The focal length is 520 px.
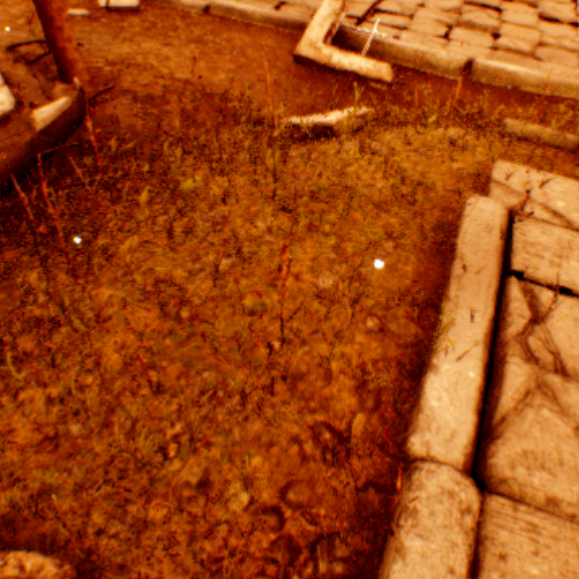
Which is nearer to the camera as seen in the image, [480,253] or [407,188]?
[480,253]

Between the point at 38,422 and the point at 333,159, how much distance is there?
3346 mm

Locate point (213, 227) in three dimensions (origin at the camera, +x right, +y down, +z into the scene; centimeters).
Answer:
(-62, -53, 433)

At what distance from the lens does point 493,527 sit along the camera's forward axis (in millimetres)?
2690

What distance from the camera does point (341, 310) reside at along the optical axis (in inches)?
150

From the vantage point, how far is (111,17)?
910 centimetres

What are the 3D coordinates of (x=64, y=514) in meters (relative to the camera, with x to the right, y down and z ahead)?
(-1.14, 1.13, 2.93)

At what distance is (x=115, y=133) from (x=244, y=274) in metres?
3.12

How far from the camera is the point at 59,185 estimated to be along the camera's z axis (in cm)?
529

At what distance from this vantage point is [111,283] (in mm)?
4002

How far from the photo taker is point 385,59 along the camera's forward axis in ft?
28.4

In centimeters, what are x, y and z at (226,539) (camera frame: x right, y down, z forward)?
(-30, 124, 283)

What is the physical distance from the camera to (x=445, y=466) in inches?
112

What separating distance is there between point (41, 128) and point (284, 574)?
4444 millimetres

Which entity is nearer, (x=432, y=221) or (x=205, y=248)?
(x=205, y=248)

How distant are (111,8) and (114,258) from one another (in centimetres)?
716

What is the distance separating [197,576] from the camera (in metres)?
2.73

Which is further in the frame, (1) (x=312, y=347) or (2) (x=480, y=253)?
(2) (x=480, y=253)

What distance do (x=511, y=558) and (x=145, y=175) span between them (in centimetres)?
411

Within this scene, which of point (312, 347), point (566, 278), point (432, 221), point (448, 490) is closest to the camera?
point (448, 490)

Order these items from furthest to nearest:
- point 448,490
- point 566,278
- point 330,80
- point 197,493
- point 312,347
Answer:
point 330,80 > point 566,278 > point 312,347 > point 197,493 > point 448,490

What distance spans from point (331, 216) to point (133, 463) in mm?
2423

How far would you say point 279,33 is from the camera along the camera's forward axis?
9.10 metres
